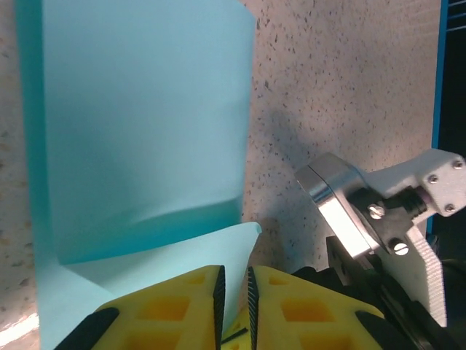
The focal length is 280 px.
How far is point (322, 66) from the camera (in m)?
0.202
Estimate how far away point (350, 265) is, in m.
0.157
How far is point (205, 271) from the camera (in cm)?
8.3
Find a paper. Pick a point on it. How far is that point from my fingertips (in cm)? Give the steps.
Where the fingertips would meet: at (236, 278), depth ≈ 9.3 cm
Paper: at (145, 124), depth ≈ 11.6 cm
Ahead = object depth − fingertip depth = 11.6 − 9.3 = 2.3 cm
Right of the fingertips ≈ -3.7 cm
Down from the fingertips ≈ -5.5 cm
Straight-line distance = √(ahead² + right² + down²) = √(2.3² + (-3.7)² + (-5.5)²) = 7.0 cm
